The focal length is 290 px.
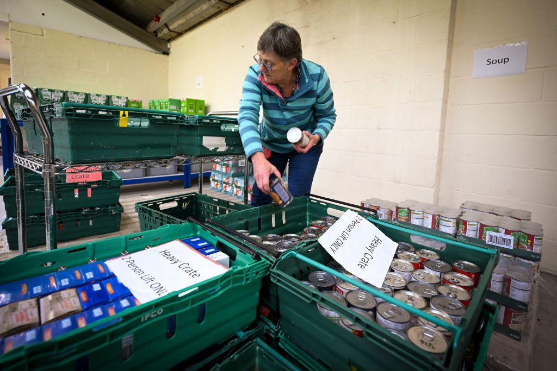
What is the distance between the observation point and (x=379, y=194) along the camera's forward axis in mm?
2678

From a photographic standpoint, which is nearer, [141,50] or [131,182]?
[131,182]

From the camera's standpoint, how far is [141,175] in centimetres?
399

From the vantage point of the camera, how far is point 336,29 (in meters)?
2.85

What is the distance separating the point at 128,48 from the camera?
5211 millimetres

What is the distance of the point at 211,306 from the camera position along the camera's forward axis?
2.17ft

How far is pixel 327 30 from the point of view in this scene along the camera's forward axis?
294 cm

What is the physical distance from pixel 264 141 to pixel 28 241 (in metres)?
1.90

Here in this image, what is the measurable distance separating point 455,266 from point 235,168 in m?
3.23

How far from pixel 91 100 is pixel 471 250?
4597 mm

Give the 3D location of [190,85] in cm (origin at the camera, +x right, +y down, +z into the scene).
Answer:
(-159, -181, 523)

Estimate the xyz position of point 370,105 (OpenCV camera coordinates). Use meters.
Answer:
(0.84, -0.74, 2.65)

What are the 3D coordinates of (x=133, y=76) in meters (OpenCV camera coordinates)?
(-2.66, -2.00, 5.33)

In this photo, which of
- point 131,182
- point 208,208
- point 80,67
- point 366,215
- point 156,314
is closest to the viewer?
point 156,314

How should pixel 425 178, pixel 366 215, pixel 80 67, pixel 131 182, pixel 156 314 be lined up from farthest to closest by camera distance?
pixel 80 67 → pixel 131 182 → pixel 425 178 → pixel 366 215 → pixel 156 314

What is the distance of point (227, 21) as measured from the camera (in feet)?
13.8

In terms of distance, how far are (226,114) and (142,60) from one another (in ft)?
8.42

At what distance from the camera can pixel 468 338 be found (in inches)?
23.3

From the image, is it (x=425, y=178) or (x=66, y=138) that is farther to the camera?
(x=425, y=178)

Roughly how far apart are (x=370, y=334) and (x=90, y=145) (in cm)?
140

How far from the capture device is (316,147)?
1.58m

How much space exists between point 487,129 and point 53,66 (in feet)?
18.9

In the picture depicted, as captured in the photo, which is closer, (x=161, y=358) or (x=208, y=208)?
(x=161, y=358)
